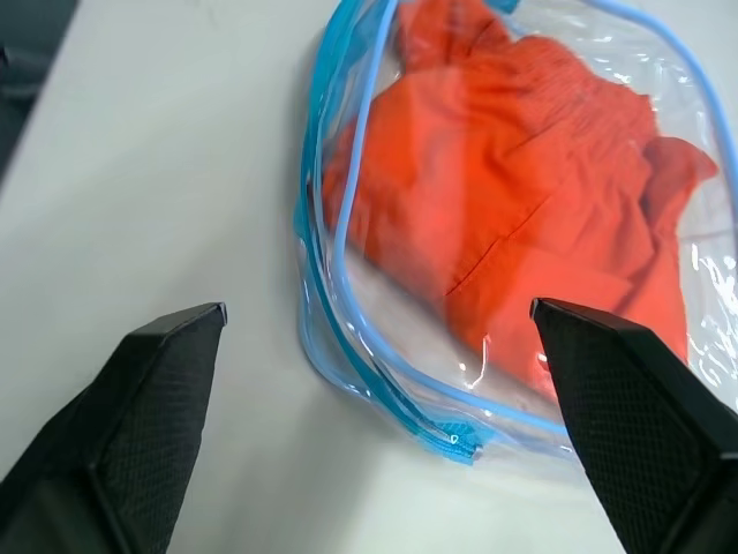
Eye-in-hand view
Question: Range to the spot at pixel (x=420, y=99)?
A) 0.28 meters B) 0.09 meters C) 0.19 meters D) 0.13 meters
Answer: C)

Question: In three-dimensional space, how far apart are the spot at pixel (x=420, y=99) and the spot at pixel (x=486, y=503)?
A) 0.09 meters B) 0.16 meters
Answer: B)

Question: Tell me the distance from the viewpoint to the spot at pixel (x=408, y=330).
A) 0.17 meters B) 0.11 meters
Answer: A)

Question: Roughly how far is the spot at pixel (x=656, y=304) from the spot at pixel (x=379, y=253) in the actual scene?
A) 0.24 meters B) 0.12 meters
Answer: B)

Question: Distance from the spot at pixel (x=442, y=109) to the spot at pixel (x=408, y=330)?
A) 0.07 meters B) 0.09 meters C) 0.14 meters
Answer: B)

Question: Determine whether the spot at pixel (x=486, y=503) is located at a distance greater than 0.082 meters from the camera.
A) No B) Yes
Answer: B)

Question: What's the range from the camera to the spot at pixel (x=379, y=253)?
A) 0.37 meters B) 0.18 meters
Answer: B)

